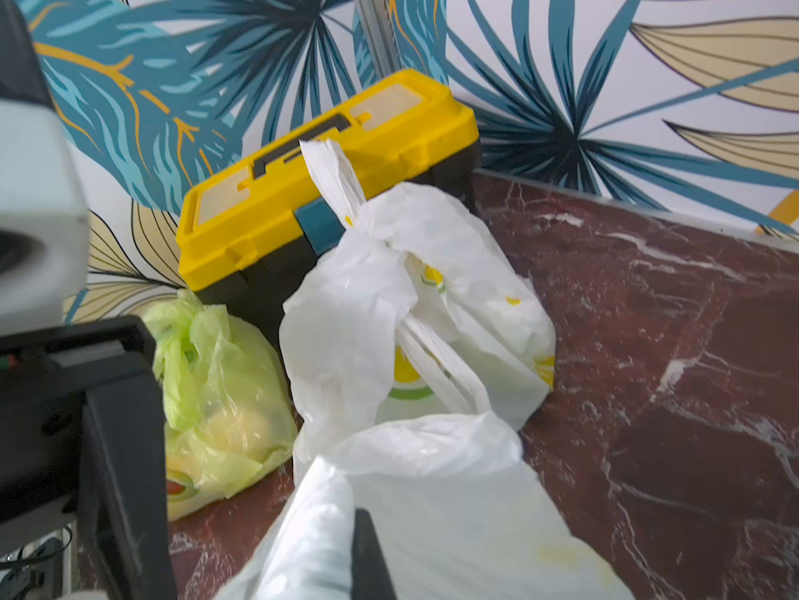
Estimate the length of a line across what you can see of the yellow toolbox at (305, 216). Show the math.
Physical size ≈ 34.9 cm
Opposite edges: (194, 291), (468, 107)
Size in pixels = √((468 − 194)² + (291 − 107)²) = 330 px
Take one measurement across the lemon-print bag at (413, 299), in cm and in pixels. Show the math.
Physical size ≈ 18.4 cm
Opposite edges: (284, 314), (531, 286)
Size in pixels = √((531 − 284)² + (314 − 286)²) = 249 px
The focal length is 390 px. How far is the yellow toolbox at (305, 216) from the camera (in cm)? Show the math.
Depth = focal length × physical size ÷ size in pixels = 390 × 34.9 ÷ 330 = 41.2 cm
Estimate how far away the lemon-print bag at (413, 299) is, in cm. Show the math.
Depth = focal length × physical size ÷ size in pixels = 390 × 18.4 ÷ 249 = 28.8 cm
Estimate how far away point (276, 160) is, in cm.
46.9
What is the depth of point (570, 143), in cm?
49.1
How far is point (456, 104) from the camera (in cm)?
40.5
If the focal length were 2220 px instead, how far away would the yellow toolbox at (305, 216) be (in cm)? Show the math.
Depth = focal length × physical size ÷ size in pixels = 2220 × 34.9 ÷ 330 = 234.8 cm
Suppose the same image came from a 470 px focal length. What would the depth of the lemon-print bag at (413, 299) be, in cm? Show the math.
Depth = focal length × physical size ÷ size in pixels = 470 × 18.4 ÷ 249 = 34.7 cm
